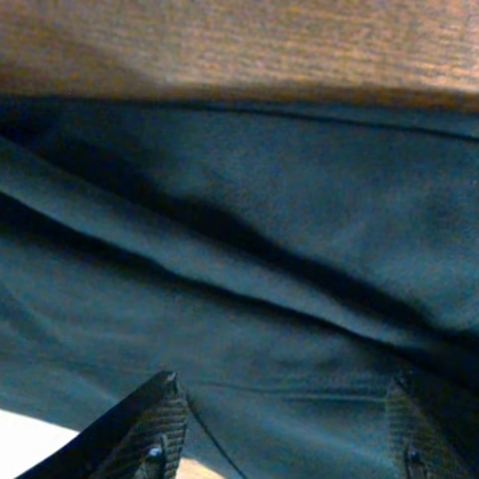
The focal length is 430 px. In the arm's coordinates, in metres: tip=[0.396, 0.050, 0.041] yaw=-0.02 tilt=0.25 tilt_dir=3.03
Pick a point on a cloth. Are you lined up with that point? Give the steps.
Cloth: at (277, 250)
Where the gripper would land: (318, 297)
Error right in the picture ≈ -0.015 m
Error up in the picture ≈ 0.012 m
Picture right, in the arm's axes = (cos(yaw), sin(yaw)) = (cos(-0.02), sin(-0.02)) = (1.000, -0.020)
Picture up, in the arm's axes = (-sin(yaw), cos(yaw)) = (0.020, 1.000)
Move = error right × picture right + error up × picture up = -0.015 × (1.000, -0.020) + 0.012 × (0.020, 1.000) = (-0.015, 0.012) m
New position = tip + move = (0.396, 0.050) + (-0.015, 0.012) = (0.381, 0.062) m
Length of the move = √((-0.015)² + 0.012²) = 0.019 m
Lined up (within 0.02 m)? 0.019 < 0.02, so yes
